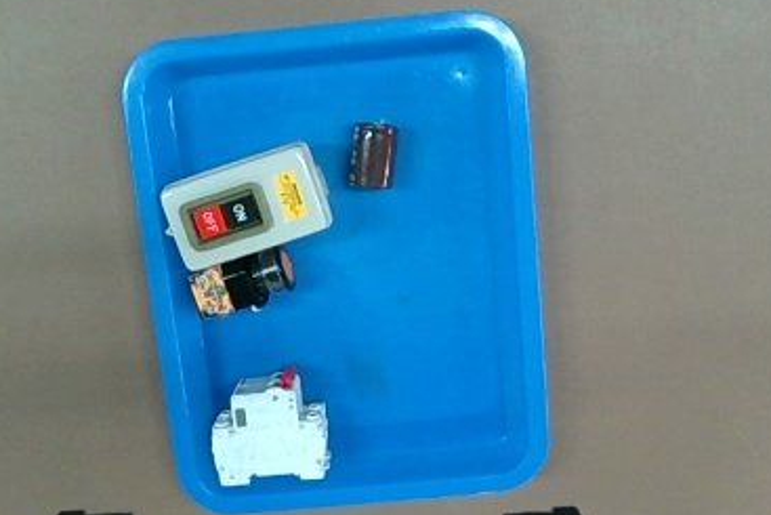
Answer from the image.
Q1. What's the distance to the yellow sticker near 290,196 from the camera position?
A1. 51.8 centimetres

Q2. What's the distance to the blue tray from the camera position?
A2. 58.7 centimetres

Q3. The blue tray less wide than 44 centimetres? Return a boolean.
A3. true

Q4. If I drew a straight line from the blue tray near 408,326 to the yellow sticker near 290,196, how long would it be?
A4. 13.7 centimetres

